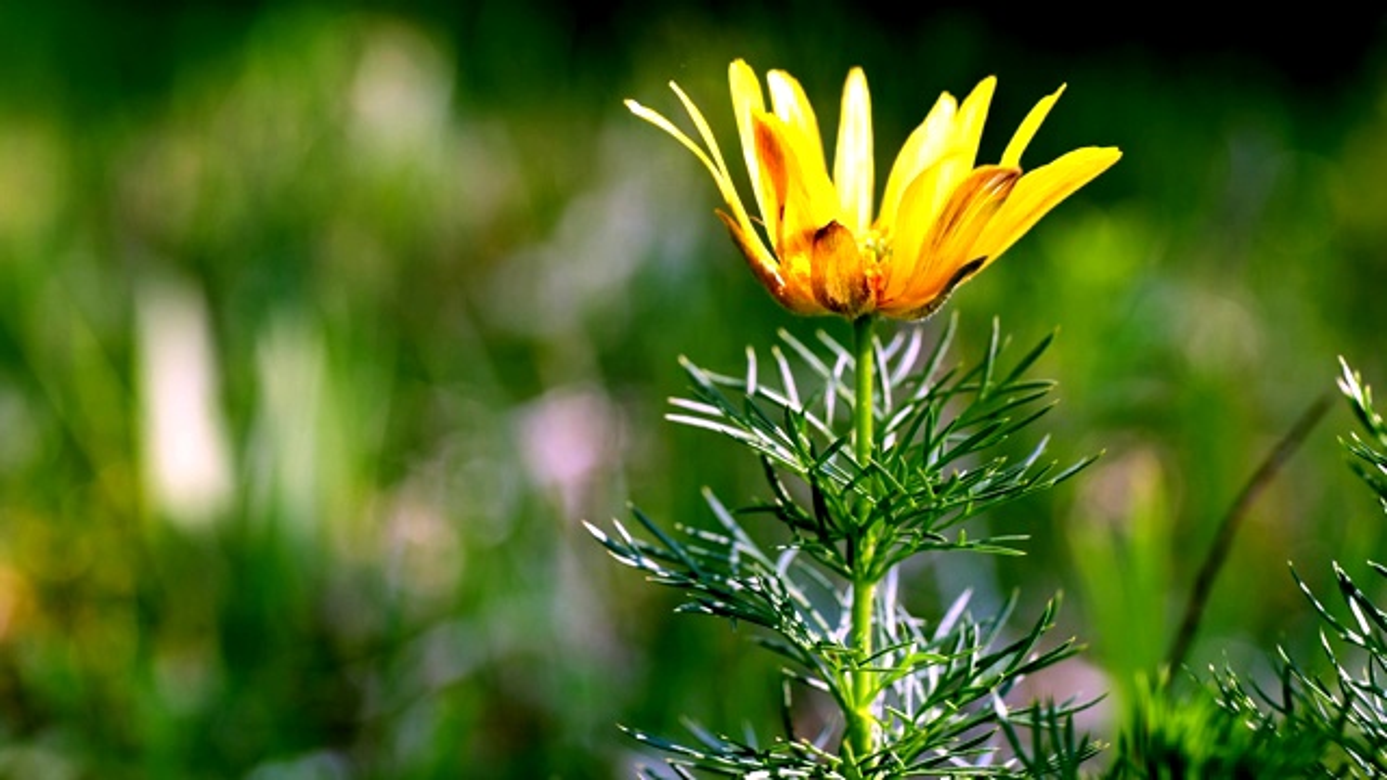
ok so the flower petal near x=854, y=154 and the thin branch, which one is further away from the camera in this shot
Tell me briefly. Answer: The more distant is the thin branch.
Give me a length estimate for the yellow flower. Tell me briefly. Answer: It comes to about 5.2 cm.
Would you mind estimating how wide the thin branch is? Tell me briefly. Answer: Probably around 0.3 cm.
